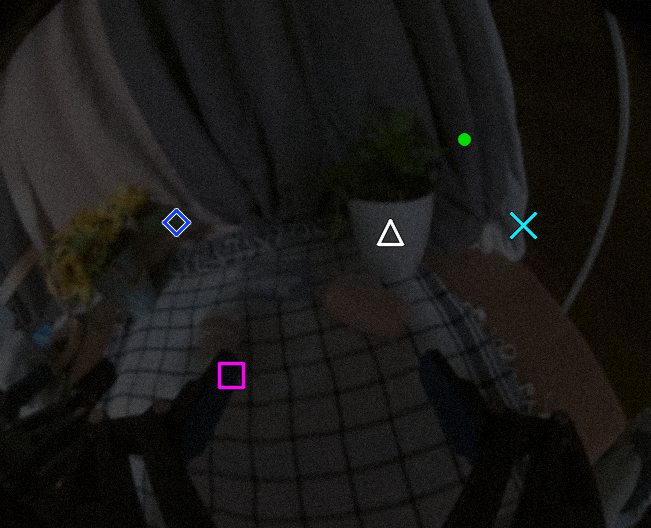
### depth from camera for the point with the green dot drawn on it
0.33 metres

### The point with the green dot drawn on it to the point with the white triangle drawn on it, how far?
0.20 metres

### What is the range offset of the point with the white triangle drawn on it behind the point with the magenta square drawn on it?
0.28 metres

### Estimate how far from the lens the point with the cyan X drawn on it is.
0.40 metres

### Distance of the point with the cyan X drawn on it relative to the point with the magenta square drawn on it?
0.54 metres

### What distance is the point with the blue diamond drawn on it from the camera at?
0.47 metres

